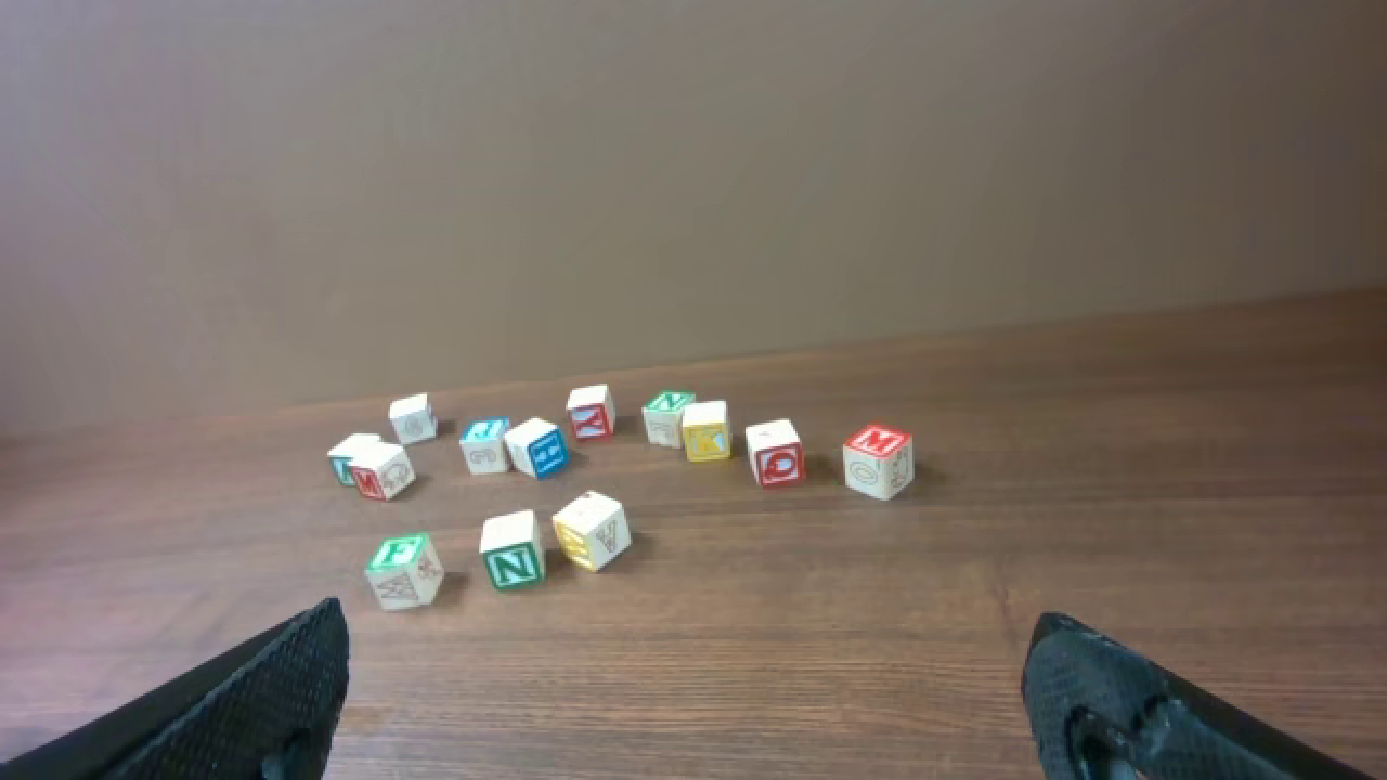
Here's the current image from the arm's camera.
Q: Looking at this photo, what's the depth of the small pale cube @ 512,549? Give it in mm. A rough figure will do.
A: 387
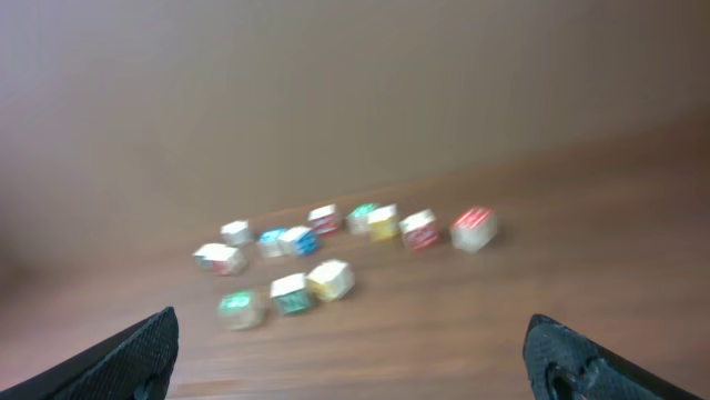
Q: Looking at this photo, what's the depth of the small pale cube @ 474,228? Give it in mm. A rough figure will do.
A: 391
